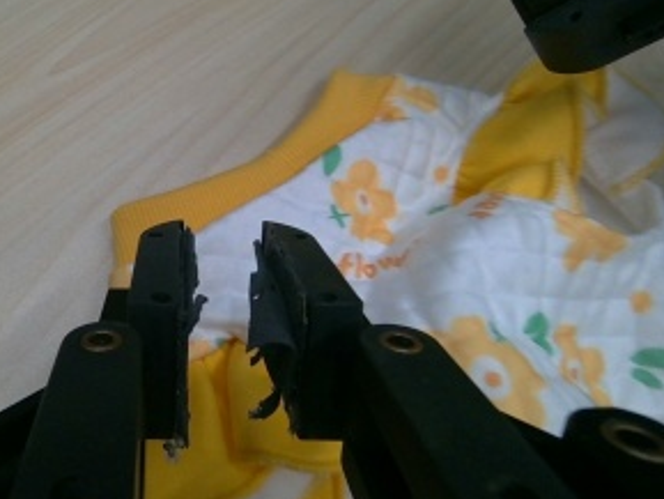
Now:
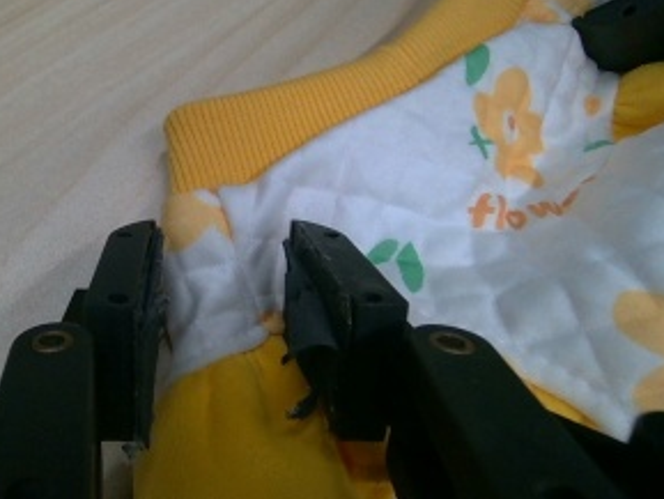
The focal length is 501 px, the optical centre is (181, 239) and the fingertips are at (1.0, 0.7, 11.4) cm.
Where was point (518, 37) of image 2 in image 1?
[364, 136]
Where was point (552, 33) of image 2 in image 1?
[395, 127]
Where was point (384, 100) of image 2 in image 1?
[265, 191]
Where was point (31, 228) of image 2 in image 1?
[19, 301]
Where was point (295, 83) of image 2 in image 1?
[206, 184]
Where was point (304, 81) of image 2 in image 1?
[212, 179]
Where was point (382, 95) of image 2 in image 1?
[263, 187]
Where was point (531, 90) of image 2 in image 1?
[379, 173]
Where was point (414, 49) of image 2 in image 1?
[291, 151]
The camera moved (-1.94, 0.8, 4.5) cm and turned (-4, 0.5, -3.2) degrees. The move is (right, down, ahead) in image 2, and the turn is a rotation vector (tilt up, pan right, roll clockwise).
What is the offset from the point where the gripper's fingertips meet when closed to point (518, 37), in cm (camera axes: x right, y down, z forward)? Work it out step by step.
In image 1: (364, 136)
Lens distortion: small
With the camera's turn undone = (364, 136) rotated by (4, -0.5, 3.2) degrees = (369, 110)
Disparity in x = 369 - 518 = -149 px
Pixels from centre = 369 - 181 = 188 px
Depth = (focal length * move right - pixels from centre * move ahead) / disparity = (501 * (-1.94) - 188 * 4.5) / (-149) = (-971.94 - 846) / (-149) = -1817.94 / (-149) = 12.2 cm
Right of the camera = (x - centre x) * depth / focal length = (518 - 181) * 12.2 / 501 = 8.2 cm
Down from the camera = (y - centre y) * depth / focal length = (37 - 239) * 12.2 / 501 = -4.9 cm
From the fingertips = (right, down, depth) - fingertips = (8.2, -4.9, 12.2) - (1.0, 0.7, 11.4) = (7.2, -5.6, 0.8) cm
Is that point where the fingertips would close? no
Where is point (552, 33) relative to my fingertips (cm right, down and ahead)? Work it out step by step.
In image 1: (395, 127)
Lens distortion: small
With the camera's turn undone = (395, 127) rotated by (4, -0.5, 3.2) degrees = (401, 102)
Disparity in x = 401 - 552 = -151 px
Pixels from centre = 401 - 181 = 220 px
Depth = (focal length * move right - pixels from centre * move ahead) / disparity = (501 * (-1.94) - 220 * 4.5) / (-151) = (-971.94 - 990) / (-151) = -1961.94 / (-151) = 13.0 cm
Right of the camera = (x - centre x) * depth / focal length = (552 - 181) * 13.0 / 501 = 9.6 cm
Down from the camera = (y - centre y) * depth / focal length = (33 - 239) * 13.0 / 501 = -5.3 cm
From the fingertips = (right, down, depth) - fingertips = (9.6, -5.3, 13.0) - (1.0, 0.7, 11.4) = (8.6, -6.0, 1.6) cm
Is that point where the fingertips would close? no
